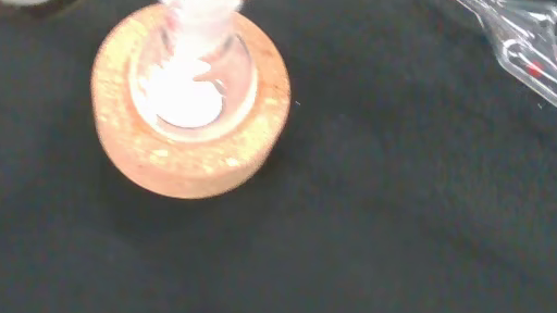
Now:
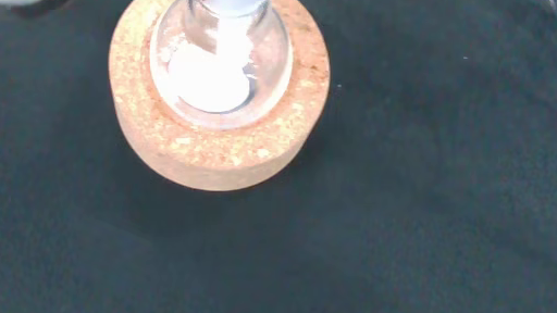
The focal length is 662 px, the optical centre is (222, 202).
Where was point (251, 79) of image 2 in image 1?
[222, 98]
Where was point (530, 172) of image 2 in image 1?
[467, 176]
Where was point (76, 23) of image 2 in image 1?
[57, 49]
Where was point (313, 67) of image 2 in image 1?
[275, 87]
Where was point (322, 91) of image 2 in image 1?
[283, 107]
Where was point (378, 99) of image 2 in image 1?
[332, 114]
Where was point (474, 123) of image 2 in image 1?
[417, 134]
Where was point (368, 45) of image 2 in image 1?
[322, 66]
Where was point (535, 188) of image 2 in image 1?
[472, 190]
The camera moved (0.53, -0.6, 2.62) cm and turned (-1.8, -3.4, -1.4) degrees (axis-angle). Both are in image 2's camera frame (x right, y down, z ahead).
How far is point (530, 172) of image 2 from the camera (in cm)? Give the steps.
In image 1: (467, 176)
Lens distortion: small
Without the rotation = (467, 176) rotated by (1.8, 3.4, 1.4) degrees = (514, 161)
Parallax in x = 514 − 530 = -16 px
Pixels from centre = 514 − 222 = 292 px
Depth = (focal length × move right − pixels from centre × move ahead) / parallax = (662 × 0.53 − 292 × 2.62) / (-16) = (350.86 − 765.04) / (-16) = -414.18 / (-16) = 25.9 cm
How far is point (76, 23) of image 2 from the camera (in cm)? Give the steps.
In image 1: (57, 49)
Lens distortion: small
Without the rotation = (57, 49) rotated by (1.8, 3.4, 1.4) degrees = (101, 26)
Parallax in x = 101 − 76 = 25 px
Pixels from centre = 101 − 222 = -121 px
Depth = (focal length × move right − pixels from centre × move ahead) / parallax = (662 × 0.53 − (-121) × 2.62) / 25 = (350.86 − (-317.02)) / 25 = 667.88 / 25 = 26.7 cm
